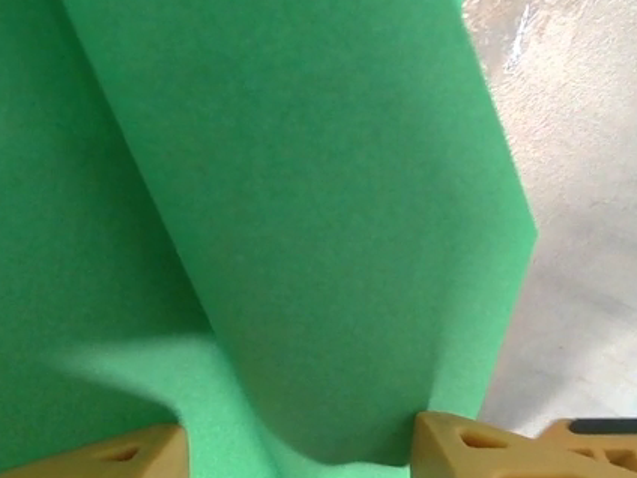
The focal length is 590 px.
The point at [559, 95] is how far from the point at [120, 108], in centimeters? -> Somewhere around 10.5 cm.
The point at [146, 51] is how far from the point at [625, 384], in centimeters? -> Somewhere around 32.2 cm.
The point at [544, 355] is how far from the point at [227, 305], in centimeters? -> Somewhere around 15.2 cm.
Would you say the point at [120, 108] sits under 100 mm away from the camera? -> yes
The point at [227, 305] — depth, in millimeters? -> 82 mm or so.
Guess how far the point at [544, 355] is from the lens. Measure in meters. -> Roughly 0.201 m from the viewpoint.
